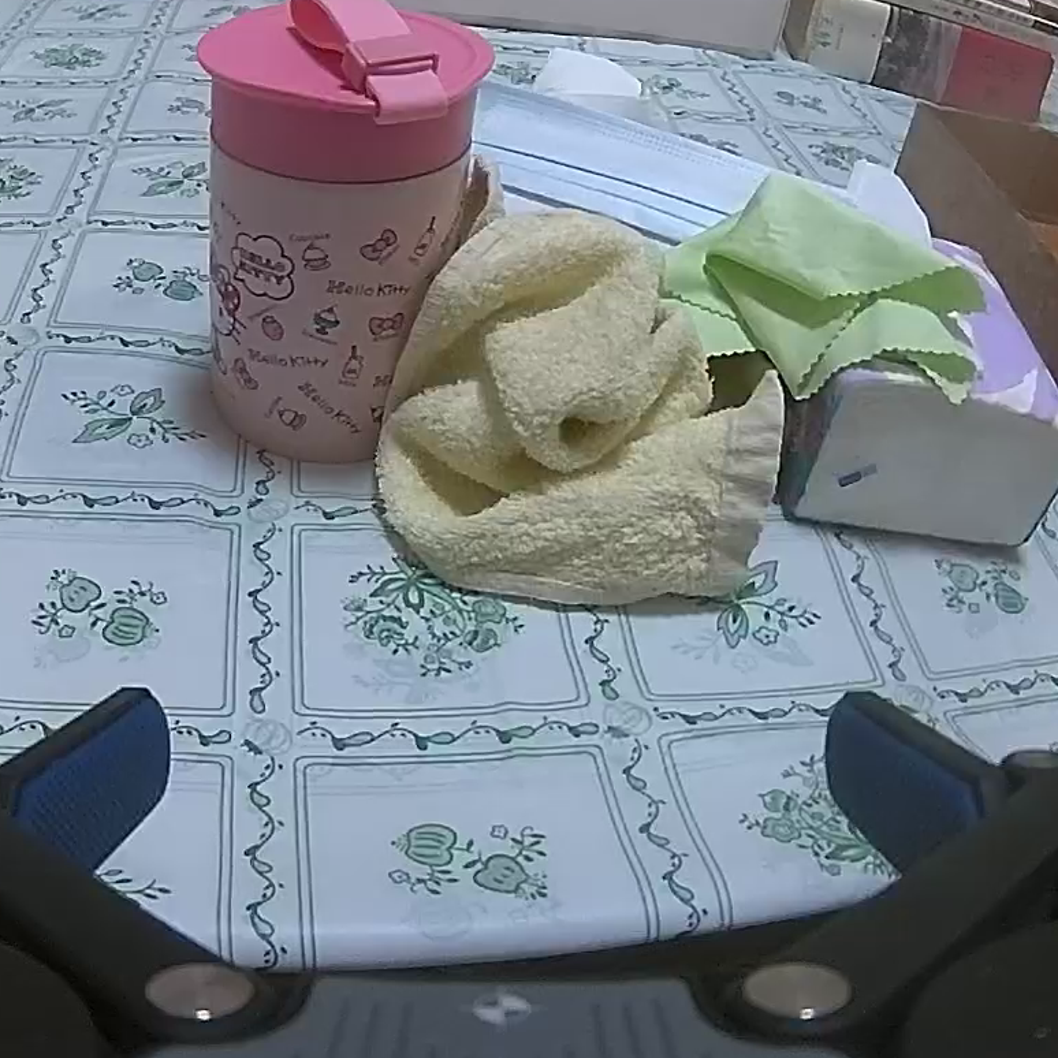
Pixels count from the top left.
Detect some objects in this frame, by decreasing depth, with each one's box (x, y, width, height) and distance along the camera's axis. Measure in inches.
- blue face mask: [474, 81, 294, 164]; 16.1 in
- green cloth: [663, 174, 321, 225]; 13.3 in
- yellow towel: [377, 212, 406, 391]; 11.7 in

